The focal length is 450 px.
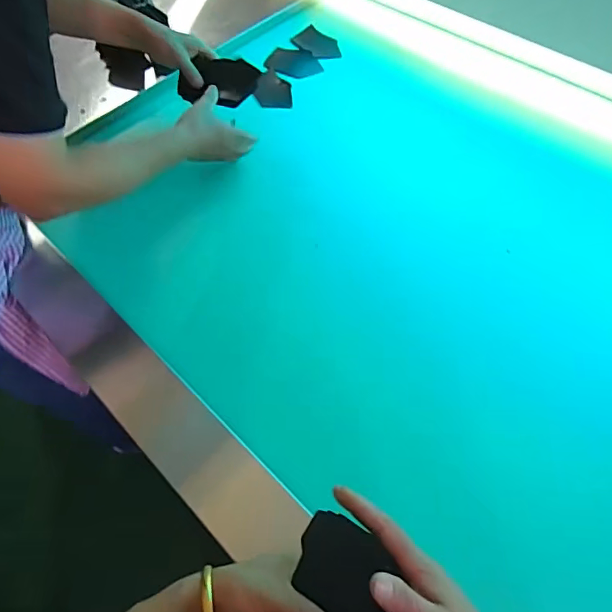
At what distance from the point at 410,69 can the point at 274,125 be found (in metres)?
0.359

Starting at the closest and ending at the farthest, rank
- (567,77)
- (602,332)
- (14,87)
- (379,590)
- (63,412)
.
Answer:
(379,590)
(14,87)
(602,332)
(567,77)
(63,412)

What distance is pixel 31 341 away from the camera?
0.785 meters

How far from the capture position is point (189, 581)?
0.371m

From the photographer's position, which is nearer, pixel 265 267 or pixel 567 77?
pixel 265 267

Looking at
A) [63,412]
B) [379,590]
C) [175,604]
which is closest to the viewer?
[379,590]

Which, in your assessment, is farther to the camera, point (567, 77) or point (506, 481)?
point (567, 77)

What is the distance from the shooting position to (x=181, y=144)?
2.353ft

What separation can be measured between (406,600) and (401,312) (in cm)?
66.2

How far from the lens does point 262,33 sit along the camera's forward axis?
43.84 inches

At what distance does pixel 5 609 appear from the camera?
1369mm

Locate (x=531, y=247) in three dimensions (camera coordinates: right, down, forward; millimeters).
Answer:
(425, -110, 855)

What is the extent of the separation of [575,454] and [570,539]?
0.131m

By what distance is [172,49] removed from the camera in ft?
2.789

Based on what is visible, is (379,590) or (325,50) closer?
(379,590)

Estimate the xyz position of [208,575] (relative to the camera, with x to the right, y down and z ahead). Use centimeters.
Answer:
(-8.2, 22.5, 38.0)

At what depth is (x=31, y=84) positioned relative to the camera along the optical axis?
19.40 inches

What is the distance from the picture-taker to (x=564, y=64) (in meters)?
1.035

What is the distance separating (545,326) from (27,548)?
163.3cm

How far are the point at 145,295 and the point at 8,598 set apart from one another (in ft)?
4.029

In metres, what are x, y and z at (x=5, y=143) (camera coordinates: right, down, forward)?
(-0.342, -0.185, 0.517)

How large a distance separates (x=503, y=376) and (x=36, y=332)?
0.846m

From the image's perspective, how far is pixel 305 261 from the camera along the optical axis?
0.946 m
